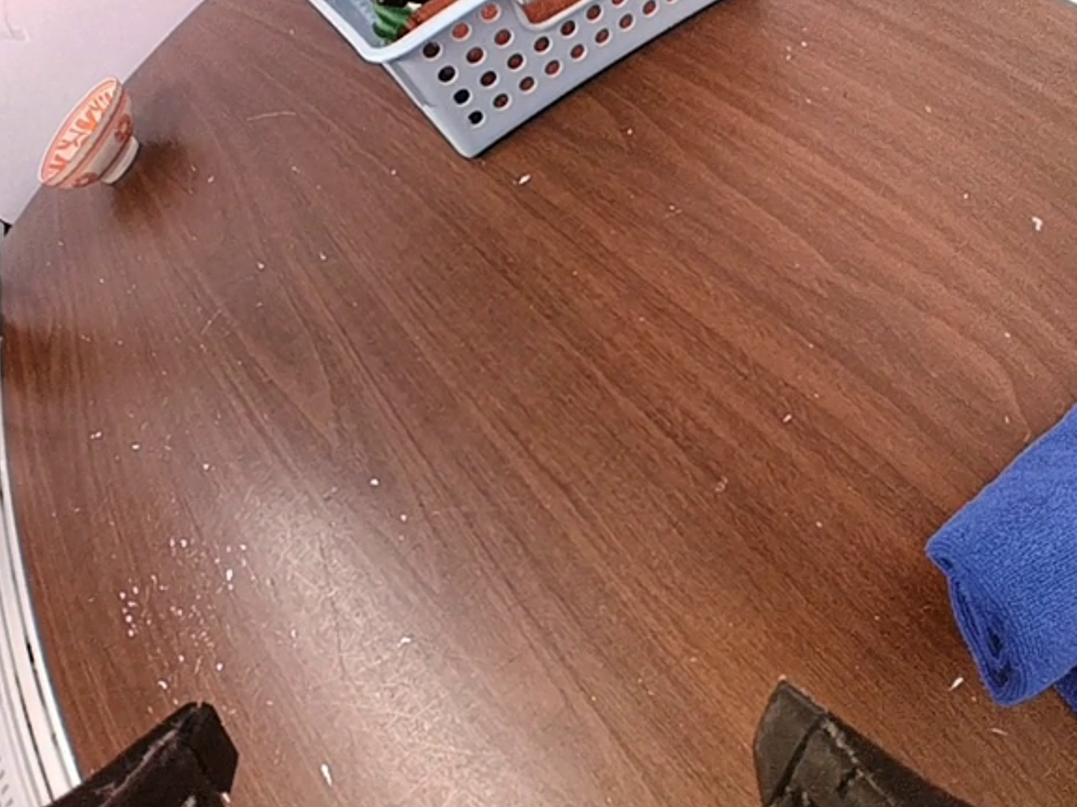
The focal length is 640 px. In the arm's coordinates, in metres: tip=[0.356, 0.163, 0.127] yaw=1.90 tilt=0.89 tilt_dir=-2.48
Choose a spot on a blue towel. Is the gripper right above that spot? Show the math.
Blue towel: pixel (1004, 551)
Going straight down, the gripper lands at: (630, 702)
Gap right in the image ≈ 0.109 m
Gap up in the image ≈ 0.025 m
Image right, in the arm's axes = (cos(yaw), sin(yaw)) = (cos(1.90), sin(1.90)) = (-0.323, 0.946)
Image up, in the arm's axes = (-sin(yaw), cos(yaw)) = (-0.946, -0.323)
Move = gap right × image right + gap up × image up = 0.109 × (-0.323, 0.946) + 0.025 × (-0.946, -0.323) = (-0.059, 0.095) m
Goal = tip + move = (0.356, 0.163) + (-0.059, 0.095) = (0.297, 0.258) m
Distance to move = √((-0.059)² + 0.095²) = 0.112 m
Lined up (within 0.02 m)? 0.112 ≥ 0.02, so no
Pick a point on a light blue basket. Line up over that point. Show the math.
Light blue basket: pixel (480, 66)
Going straight down, the gripper lands at: (630, 702)
Gap right in the image ≈ -0.024 m
Gap up in the image ≈ 0.247 m
Image right, in the arm's axes = (cos(yaw), sin(yaw)) = (cos(1.90), sin(1.90)) = (-0.323, 0.946)
Image up, in the arm's axes = (-sin(yaw), cos(yaw)) = (-0.946, -0.323)
Move = gap right × image right + gap up × image up = -0.024 × (-0.323, 0.946) + 0.247 × (-0.946, -0.323) = (-0.226, -0.102) m
Goal = tip + move = (0.356, 0.163) + (-0.226, -0.102) = (0.130, 0.061) m
Distance to move = √((-0.226)² + (-0.102)²) = 0.248 m
Already lined up (within 0.02 m)? 0.248 ≥ 0.02, so no
